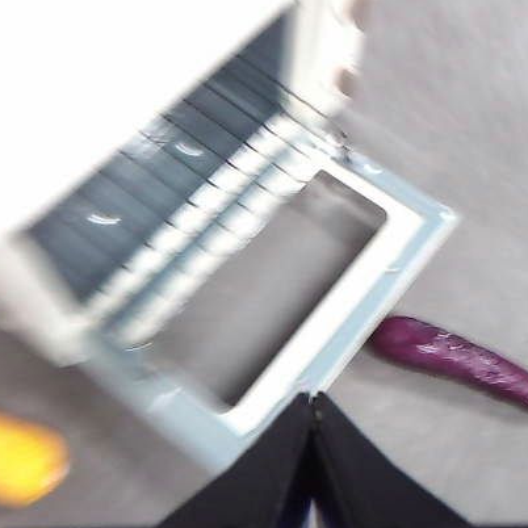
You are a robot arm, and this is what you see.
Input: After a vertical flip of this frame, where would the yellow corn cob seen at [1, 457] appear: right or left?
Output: Left.
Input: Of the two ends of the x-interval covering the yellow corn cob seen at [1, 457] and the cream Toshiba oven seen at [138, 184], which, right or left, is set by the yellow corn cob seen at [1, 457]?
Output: Left.
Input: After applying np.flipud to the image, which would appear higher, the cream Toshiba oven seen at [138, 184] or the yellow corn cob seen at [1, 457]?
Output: The yellow corn cob.
